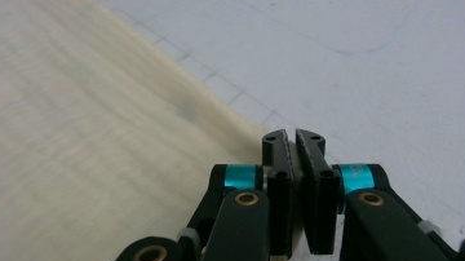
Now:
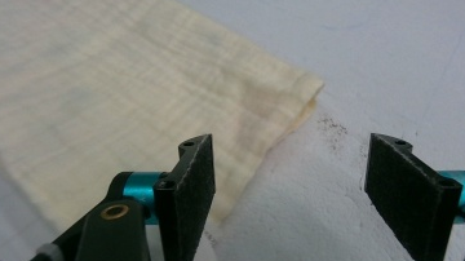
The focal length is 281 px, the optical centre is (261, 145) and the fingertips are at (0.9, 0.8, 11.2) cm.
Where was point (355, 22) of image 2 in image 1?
[377, 43]
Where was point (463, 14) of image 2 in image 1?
out of view
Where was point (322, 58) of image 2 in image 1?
[332, 102]
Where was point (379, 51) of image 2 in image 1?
[407, 88]
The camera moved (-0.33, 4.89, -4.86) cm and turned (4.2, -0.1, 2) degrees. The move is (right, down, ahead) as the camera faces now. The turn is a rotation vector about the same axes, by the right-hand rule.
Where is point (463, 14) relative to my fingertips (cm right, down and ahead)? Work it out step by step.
Match in image 1: out of view, so can't triangulate
Depth by eye: about 25.4 cm
Right of the camera: about 18.5 cm
Down from the camera: about -11.9 cm
Offset = (right, down, depth) - fingertips = (18.5, -11.9, 25.4) - (0.9, 0.8, 11.2) = (17.6, -12.7, 14.2) cm
Is that point where the fingertips would close? no
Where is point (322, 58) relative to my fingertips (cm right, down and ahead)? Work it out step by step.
Match in image 1: (332, 102)
Lens distortion: small
With the camera's turn undone = (332, 102) rotated by (-4.2, 0.1, -2) degrees = (331, 120)
Disparity in y = 120 - 58 = 62 px
Pixels from centre = 120 - 145 = -25 px
Depth = (focal length * move down - pixels from centre * move ahead) / disparity = (281 * 4.89 - (-25) * (-4.86)) / 62 = (1374.09 - 121.5) / 62 = 1252.59 / 62 = 20.2 cm
Right of the camera = (x - centre x) * depth / focal length = (322 - 261) * 20.2 / 281 = 4.4 cm
Down from the camera = (y - centre y) * depth / focal length = (58 - 145) * 20.2 / 281 = -6.3 cm
Offset = (right, down, depth) - fingertips = (4.4, -6.3, 20.2) - (0.9, 0.8, 11.2) = (3.5, -7.1, 9.0) cm
Is that point where the fingertips would close? no
